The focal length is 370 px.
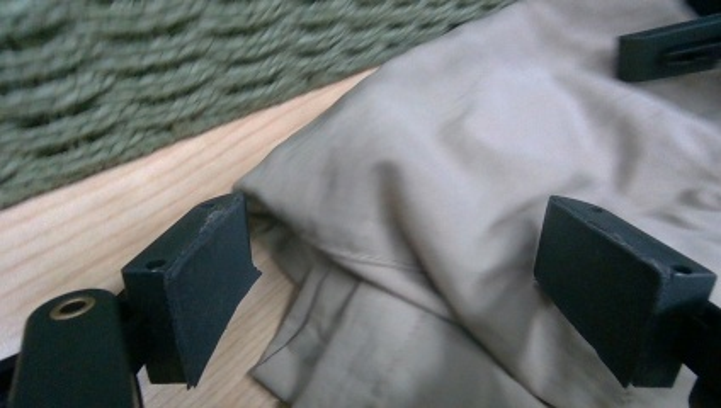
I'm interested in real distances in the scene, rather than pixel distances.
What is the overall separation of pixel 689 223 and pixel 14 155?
0.672 feet

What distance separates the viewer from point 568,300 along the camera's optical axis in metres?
0.086

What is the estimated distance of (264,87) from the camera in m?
0.133

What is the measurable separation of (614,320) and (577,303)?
1.0cm

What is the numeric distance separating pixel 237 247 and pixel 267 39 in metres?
0.071

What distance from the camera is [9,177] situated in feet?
0.314

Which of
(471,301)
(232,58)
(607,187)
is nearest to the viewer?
(471,301)

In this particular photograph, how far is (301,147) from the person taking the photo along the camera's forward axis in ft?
0.321

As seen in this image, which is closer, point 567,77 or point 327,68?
point 327,68

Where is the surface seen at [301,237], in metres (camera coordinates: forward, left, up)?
(0.093, 0.015, -0.008)

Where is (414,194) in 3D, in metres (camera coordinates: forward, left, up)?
(0.104, -0.015, 0.003)

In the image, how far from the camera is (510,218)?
0.106 meters

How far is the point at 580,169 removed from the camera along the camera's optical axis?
13.9cm

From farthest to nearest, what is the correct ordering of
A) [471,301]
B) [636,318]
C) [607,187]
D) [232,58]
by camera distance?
[607,187] > [232,58] > [471,301] > [636,318]

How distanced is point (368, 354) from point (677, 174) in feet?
0.456

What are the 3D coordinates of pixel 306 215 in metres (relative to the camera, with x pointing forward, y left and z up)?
(0.092, 0.013, -0.003)

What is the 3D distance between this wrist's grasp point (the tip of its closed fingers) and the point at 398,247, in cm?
2.1

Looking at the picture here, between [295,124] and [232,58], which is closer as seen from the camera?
[232,58]

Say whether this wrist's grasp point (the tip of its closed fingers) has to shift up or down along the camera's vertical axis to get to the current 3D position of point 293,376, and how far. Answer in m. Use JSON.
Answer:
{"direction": "down", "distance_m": 0.039}

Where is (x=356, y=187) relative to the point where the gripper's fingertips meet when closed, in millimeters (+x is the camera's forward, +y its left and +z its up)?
(-17, 11, 12)

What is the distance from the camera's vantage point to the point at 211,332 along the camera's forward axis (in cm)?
7.5

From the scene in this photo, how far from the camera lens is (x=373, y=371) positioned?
97mm

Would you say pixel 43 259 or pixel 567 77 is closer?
pixel 43 259

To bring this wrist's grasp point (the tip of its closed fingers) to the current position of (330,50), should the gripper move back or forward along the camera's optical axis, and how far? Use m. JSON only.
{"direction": "forward", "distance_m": 0.028}

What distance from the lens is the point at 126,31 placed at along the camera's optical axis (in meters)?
0.089
